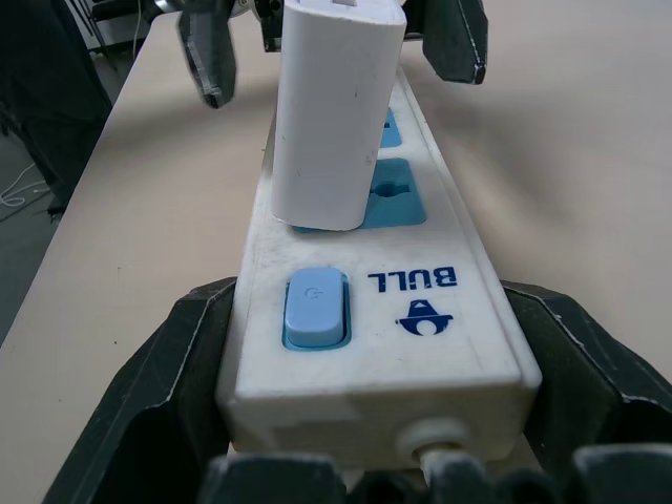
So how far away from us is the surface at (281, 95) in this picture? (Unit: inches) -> Approx. 3.1 inches
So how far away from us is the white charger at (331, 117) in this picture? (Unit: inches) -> Approx. 3.2 inches
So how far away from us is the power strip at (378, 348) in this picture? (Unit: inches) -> Approx. 2.8 inches
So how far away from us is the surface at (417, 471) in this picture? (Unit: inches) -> Approx. 3.1 inches
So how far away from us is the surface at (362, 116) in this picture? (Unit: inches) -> Approx. 3.2 inches
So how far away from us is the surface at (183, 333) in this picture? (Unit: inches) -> Approx. 2.7 inches
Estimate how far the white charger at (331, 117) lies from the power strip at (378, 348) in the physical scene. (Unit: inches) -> Approx. 1.7 inches
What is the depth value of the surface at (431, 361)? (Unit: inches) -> Approx. 2.7 inches
